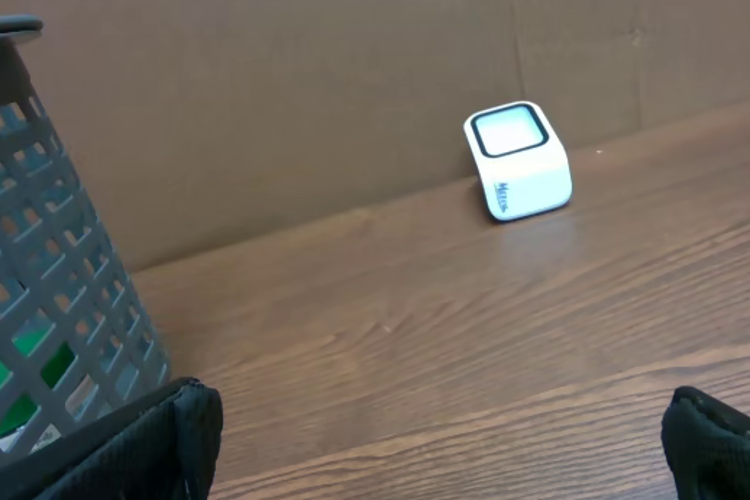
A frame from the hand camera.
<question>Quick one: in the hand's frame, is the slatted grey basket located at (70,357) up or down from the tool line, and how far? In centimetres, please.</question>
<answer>down 9.7 cm</answer>
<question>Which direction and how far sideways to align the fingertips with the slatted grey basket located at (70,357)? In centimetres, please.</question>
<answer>left 20.1 cm</answer>
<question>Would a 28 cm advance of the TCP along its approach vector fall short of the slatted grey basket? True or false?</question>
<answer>false</answer>
